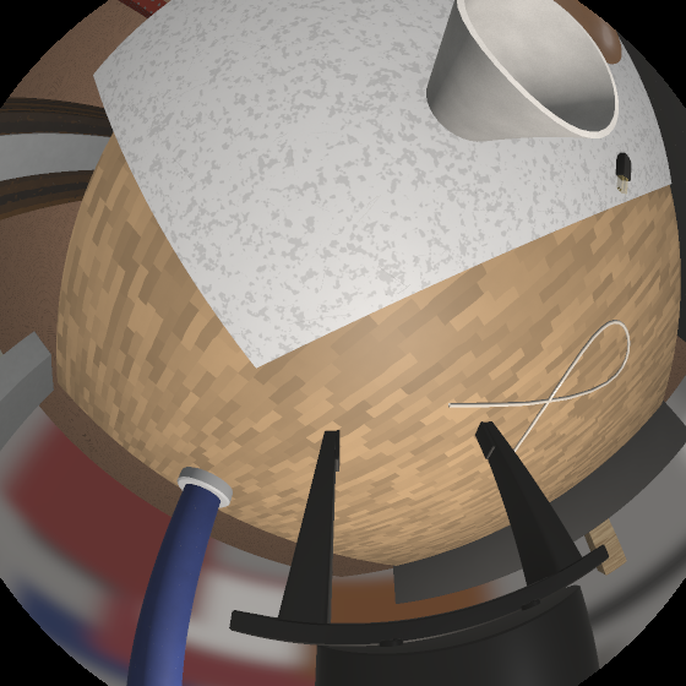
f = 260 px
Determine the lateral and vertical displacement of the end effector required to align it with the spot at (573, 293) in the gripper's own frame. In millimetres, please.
Right 186 mm and up 37 mm
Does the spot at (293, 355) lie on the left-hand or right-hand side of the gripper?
Left
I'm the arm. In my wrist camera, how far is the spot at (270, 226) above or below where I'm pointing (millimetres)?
Up 71 mm
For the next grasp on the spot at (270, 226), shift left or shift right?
Left
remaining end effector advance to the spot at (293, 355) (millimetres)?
Around 108 mm
